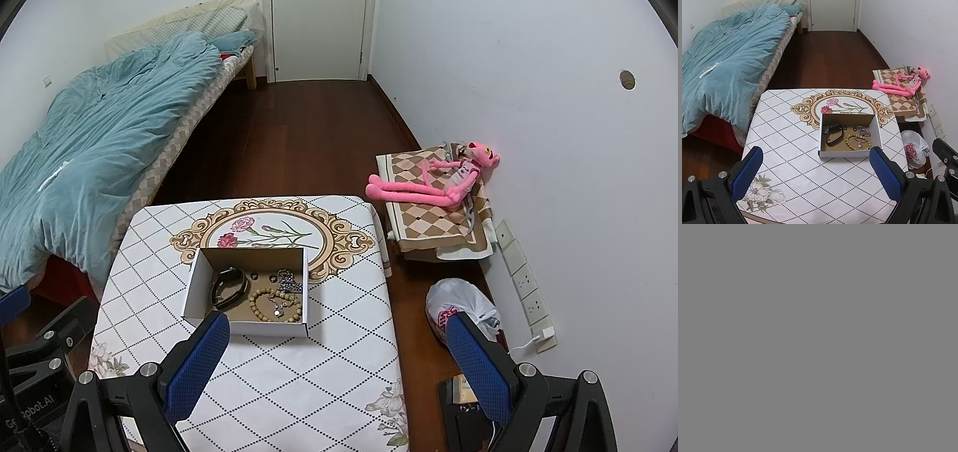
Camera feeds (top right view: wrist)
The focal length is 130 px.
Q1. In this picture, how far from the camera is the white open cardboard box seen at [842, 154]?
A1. It's 339 mm away.

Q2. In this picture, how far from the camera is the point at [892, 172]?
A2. It's 71 mm away.

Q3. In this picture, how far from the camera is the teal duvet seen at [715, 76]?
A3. It's 369 mm away.

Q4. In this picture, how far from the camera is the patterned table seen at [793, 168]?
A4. It's 357 mm away.

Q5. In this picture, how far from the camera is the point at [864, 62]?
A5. It's 1432 mm away.

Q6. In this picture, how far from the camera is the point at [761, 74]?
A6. It's 575 mm away.

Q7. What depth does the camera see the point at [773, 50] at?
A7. I'd estimate 688 mm.

